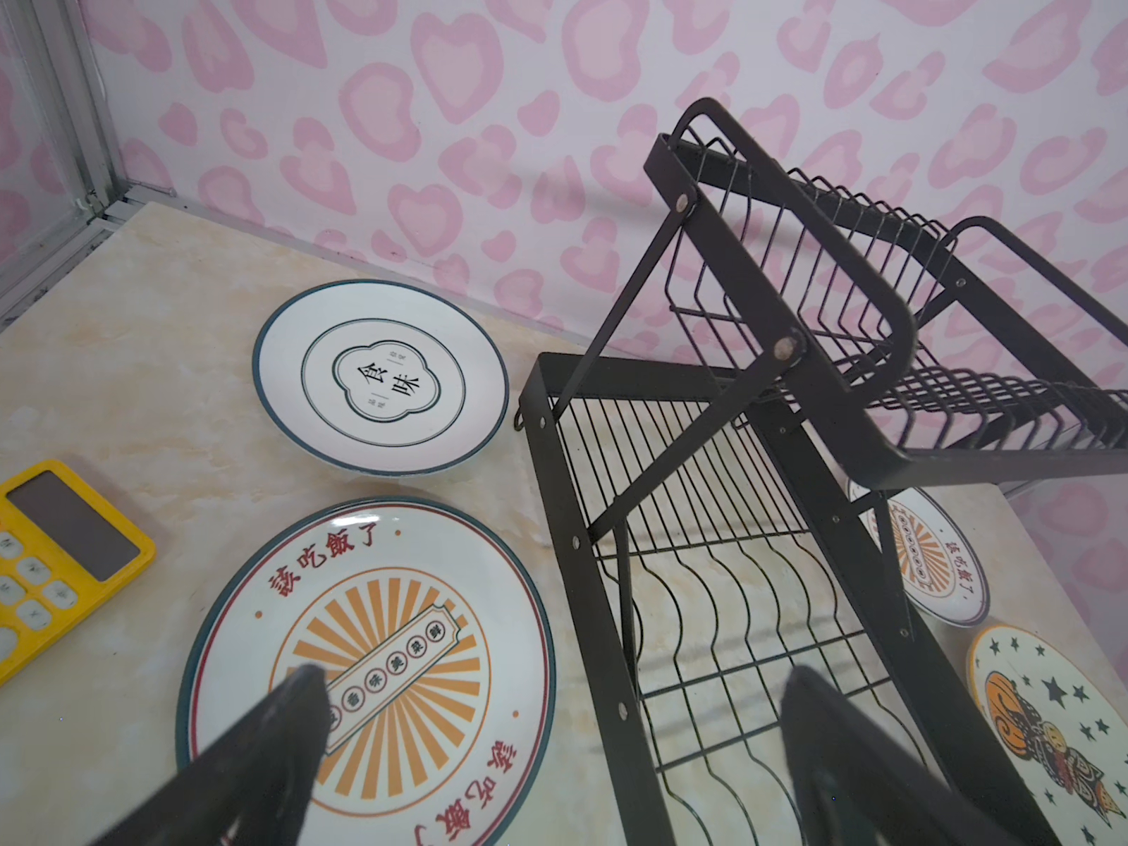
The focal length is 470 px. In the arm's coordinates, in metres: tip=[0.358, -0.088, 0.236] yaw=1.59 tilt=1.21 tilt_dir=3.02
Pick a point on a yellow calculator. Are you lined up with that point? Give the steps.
Yellow calculator: pixel (1, 577)
Where the gripper would land, going straight down: (394, 806)
Error right in the image ≈ -0.211 m
Error up in the image ≈ 0.081 m
Image right, in the arm's axes = (cos(yaw), sin(yaw)) = (cos(1.59), sin(1.59)) = (-0.019, 1.000)
Image up, in the arm's axes = (-sin(yaw), cos(yaw)) = (-1.000, -0.019)
Move = error right × image right + error up × image up = -0.211 × (-0.019, 1.000) + 0.081 × (-1.000, -0.019) = (-0.077, -0.213) m
Target = tip + move = (0.358, -0.088) + (-0.077, -0.213) = (0.281, -0.301) m
Length of the move = √((-0.077)² + (-0.213)²) = 0.226 m
Lined up (within 0.02 m)? 0.226 ≥ 0.02, so no
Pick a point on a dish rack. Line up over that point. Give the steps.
Dish rack: pixel (696, 506)
Where the gripper would land, going straight down: (394, 806)
Error right in the image ≈ 0.230 m
Error up in the image ≈ 0.213 m
Image right, in the arm's axes = (cos(yaw), sin(yaw)) = (cos(1.59), sin(1.59)) = (-0.019, 1.000)
Image up, in the arm's axes = (-sin(yaw), cos(yaw)) = (-1.000, -0.019)
Move = error right × image right + error up × image up = 0.230 × (-0.019, 1.000) + 0.213 × (-1.000, -0.019) = (-0.217, 0.226) m
Target = tip + move = (0.358, -0.088) + (-0.217, 0.226) = (0.141, 0.138) m
Length of the move = √((-0.217)² + 0.226²) = 0.313 m
Lined up before the move (within 0.02 m)? 0.313 ≥ 0.02, so no
